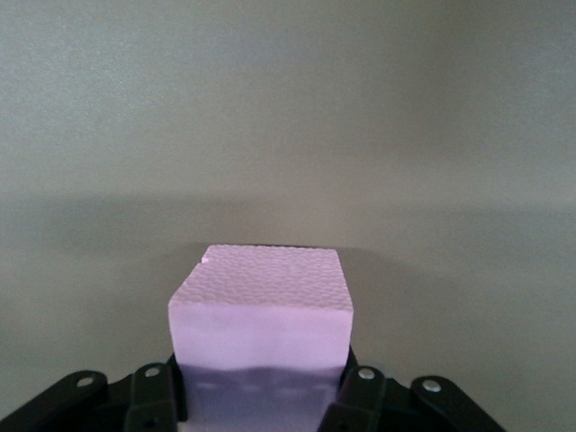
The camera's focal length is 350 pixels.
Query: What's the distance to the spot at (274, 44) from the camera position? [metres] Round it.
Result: About 0.16 metres
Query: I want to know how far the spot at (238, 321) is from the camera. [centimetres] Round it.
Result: About 11 centimetres
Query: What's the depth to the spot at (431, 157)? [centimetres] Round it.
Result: About 17 centimetres
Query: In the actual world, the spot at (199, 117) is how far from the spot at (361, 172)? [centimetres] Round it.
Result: About 8 centimetres
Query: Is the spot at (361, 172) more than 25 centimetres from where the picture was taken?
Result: No
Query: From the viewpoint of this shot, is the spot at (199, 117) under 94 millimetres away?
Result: No
